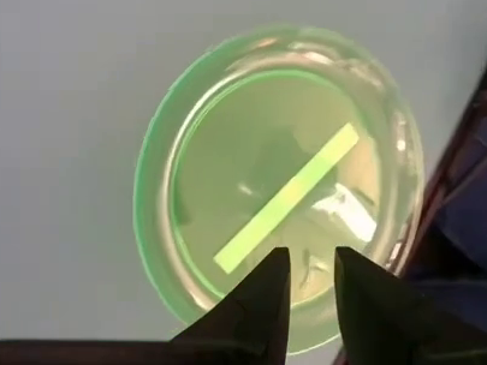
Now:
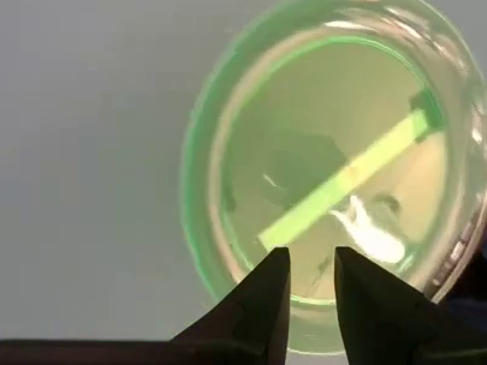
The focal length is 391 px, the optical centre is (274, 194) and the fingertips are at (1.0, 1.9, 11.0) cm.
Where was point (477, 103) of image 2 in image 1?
[397, 114]
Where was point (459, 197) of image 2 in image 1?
[394, 202]
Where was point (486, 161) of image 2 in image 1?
[412, 167]
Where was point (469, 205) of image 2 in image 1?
[402, 210]
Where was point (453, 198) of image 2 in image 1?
[389, 202]
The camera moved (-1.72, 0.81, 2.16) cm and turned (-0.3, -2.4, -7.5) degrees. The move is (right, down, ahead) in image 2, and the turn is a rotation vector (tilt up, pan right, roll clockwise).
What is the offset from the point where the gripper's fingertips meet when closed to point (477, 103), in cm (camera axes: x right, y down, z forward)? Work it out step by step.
Same point in image 1: (397, 114)
Lens distortion: small
With the camera's turn undone = (397, 114) rotated by (0.3, 2.4, 7.5) degrees = (425, 129)
Disparity in x = 425 - 477 = -52 px
Pixels from centre = 425 - 274 = 151 px
Depth = (focal length * move right - pixels from centre * move ahead) / disparity = (391 * (-1.72) - 151 * 2.16) / (-52) = (-672.52 - 326.16) / (-52) = -998.68 / (-52) = 19.2 cm
Right of the camera = (x - centre x) * depth / focal length = (477 - 274) * 19.2 / 391 = 10.0 cm
Down from the camera = (y - centre y) * depth / focal length = (103 - 194) * 19.2 / 391 = -4.5 cm
Offset = (right, down, depth) - fingertips = (10.0, -4.5, 19.2) - (1.0, 1.9, 11.0) = (9.0, -6.4, 8.2) cm
Between the fingers? no
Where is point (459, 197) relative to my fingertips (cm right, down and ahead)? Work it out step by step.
Same point in image 1: (394, 202)
Lens distortion: small
With the camera's turn undone = (394, 202) rotated by (0.3, 2.4, 7.5) degrees = (410, 217)
Disparity in x = 410 - 459 = -49 px
Pixels from centre = 410 - 274 = 136 px
Depth = (focal length * move right - pixels from centre * move ahead) / disparity = (391 * (-1.72) - 136 * 2.16) / (-49) = (-672.52 - 293.76) / (-49) = -966.28 / (-49) = 19.7 cm
Right of the camera = (x - centre x) * depth / focal length = (459 - 274) * 19.7 / 391 = 9.3 cm
Down from the camera = (y - centre y) * depth / focal length = (197 - 194) * 19.7 / 391 = 0.2 cm
Offset = (right, down, depth) - fingertips = (9.3, 0.2, 19.7) - (1.0, 1.9, 11.0) = (8.3, -1.7, 8.7) cm
Between the fingers? no
